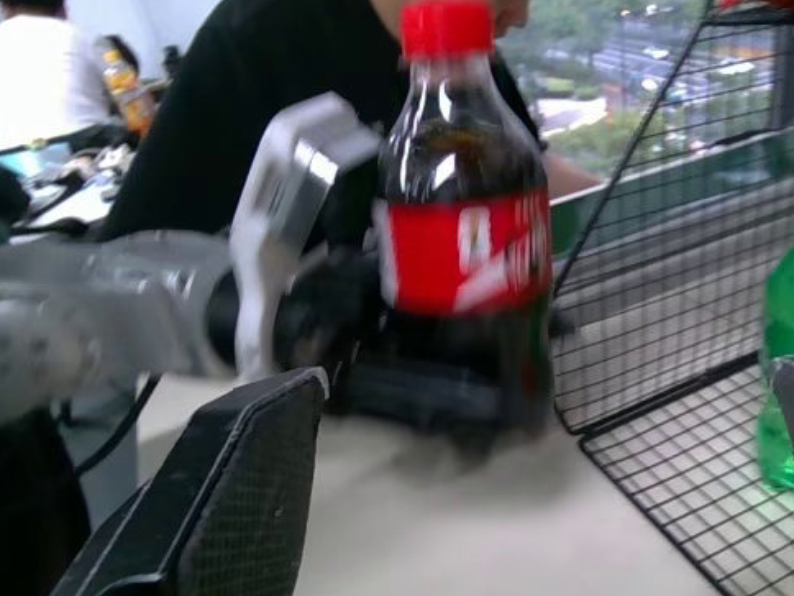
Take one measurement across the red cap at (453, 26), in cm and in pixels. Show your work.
Actual span ≈ 2.8 cm
Edge pixels: (403, 30), (491, 24)
Span in the image = √((491 - 403)² + (30 - 24)²) = 88 px
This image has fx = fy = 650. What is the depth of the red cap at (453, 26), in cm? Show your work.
Distance from the camera = focal length × actual span / span in the image = 650 × 2.8 / 88 = 20.7 cm
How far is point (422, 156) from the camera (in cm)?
20.5
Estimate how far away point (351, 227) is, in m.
0.233
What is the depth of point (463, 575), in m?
0.286
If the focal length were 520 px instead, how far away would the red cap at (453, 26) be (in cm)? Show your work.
Distance from the camera = focal length × actual span / span in the image = 520 × 2.8 / 88 = 16.5 cm
